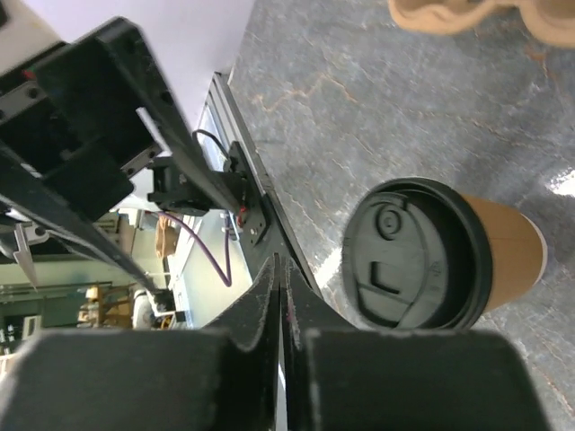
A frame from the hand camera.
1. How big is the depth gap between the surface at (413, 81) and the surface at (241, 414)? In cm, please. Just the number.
25.7
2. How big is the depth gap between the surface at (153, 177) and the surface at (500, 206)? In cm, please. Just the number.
28.1
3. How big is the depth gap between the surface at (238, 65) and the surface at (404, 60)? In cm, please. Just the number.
32.7
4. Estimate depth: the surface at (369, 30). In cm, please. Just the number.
34.9
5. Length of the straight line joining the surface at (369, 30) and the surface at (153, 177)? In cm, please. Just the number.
33.3
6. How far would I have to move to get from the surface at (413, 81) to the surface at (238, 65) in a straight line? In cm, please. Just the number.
42.1
